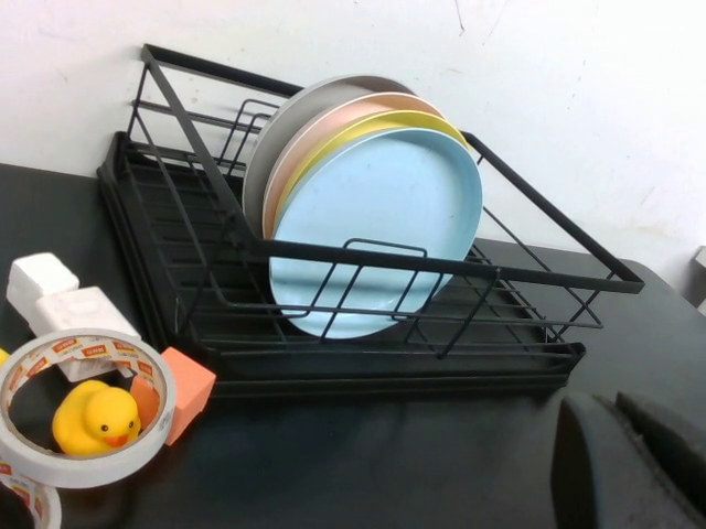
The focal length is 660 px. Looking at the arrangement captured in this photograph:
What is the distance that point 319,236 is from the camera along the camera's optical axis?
1.777ft

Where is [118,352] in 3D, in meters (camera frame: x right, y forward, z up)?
(-0.135, 0.392, -0.046)

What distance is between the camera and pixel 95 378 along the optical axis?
422 mm

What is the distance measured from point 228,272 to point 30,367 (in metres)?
0.218

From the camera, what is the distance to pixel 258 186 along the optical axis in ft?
1.716

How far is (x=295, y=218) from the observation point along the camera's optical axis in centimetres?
51.5

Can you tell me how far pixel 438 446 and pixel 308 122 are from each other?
266 millimetres

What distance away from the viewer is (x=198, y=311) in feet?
1.661

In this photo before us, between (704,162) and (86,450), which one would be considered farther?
(704,162)

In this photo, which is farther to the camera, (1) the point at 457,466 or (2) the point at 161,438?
(1) the point at 457,466

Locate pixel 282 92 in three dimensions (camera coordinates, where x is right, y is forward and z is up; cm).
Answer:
(-6.7, 67.1, 18.3)

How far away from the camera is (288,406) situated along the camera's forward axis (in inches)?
18.67

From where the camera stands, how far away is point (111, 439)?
358mm

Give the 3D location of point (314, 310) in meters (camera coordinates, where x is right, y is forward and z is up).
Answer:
(-0.026, 0.498, -0.027)

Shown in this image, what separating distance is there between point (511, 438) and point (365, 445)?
151mm

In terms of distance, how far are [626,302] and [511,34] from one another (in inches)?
16.85

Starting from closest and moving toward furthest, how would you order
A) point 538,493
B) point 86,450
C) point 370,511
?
point 86,450
point 370,511
point 538,493

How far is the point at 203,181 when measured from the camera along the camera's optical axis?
0.689 meters

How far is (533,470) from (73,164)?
48.8 cm

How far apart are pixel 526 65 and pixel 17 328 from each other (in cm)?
63.0

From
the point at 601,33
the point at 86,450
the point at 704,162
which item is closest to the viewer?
the point at 86,450

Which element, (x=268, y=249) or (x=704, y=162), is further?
(x=704, y=162)

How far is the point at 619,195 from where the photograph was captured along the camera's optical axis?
104.6cm
